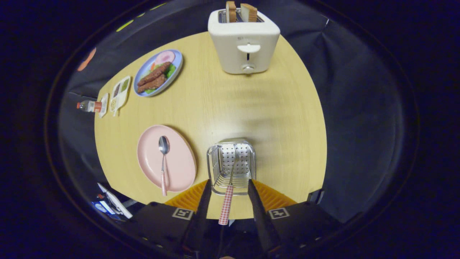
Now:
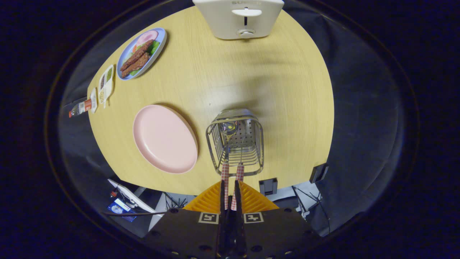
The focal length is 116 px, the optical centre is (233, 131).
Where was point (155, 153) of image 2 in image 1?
[155, 170]
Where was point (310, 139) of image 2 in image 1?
[304, 166]
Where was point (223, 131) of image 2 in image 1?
[222, 157]
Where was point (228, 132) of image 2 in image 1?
[226, 159]
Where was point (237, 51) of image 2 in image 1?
[239, 86]
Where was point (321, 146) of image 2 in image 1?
[315, 173]
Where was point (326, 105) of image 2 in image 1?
[318, 133]
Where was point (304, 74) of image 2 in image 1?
[297, 106]
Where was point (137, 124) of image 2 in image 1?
[143, 140]
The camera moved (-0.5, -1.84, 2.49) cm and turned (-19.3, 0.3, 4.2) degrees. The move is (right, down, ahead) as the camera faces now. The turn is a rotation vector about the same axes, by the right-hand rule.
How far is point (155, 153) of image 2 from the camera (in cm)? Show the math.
In image 1: (155, 170)
Lens distortion: too large to triangulate
Depth by eye: about 27.1 cm
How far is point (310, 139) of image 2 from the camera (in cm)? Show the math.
In image 1: (304, 166)
Lens distortion: too large to triangulate
Depth by eye: about 24.0 cm
